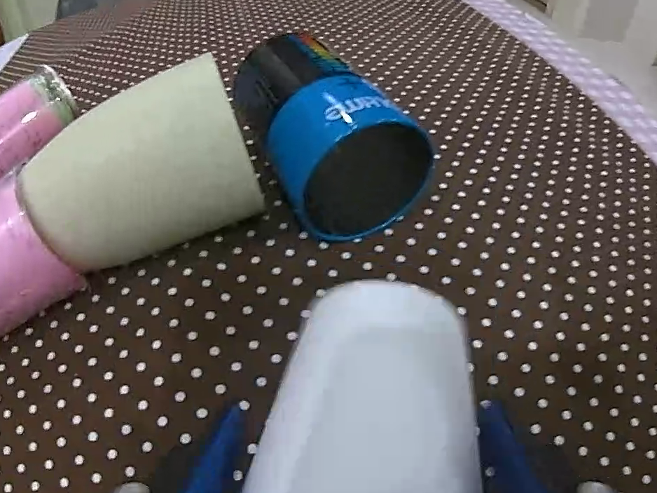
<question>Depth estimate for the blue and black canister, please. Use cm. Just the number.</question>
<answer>14.7</answer>
